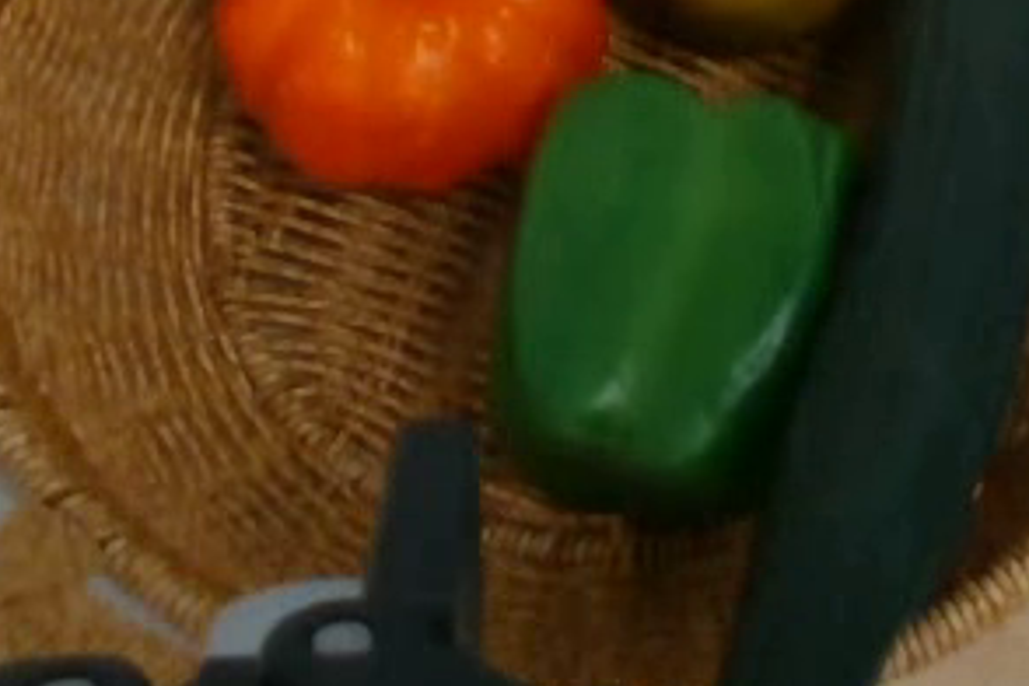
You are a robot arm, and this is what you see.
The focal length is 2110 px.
1. If the arm picks up objects in order from the left of the image to the right, which does it grab first, the cucumber or the orange pumpkin?
the orange pumpkin
2. If a push sent the orange pumpkin sliding toward the cucumber, which direction would it head from the camera's viewpoint, left or right?
right
3. With the camera turning rightward, would whatever is at the centre of the current view leave the shot earlier or later than the oval woven wicker basket @ (x=190, y=337)?
later
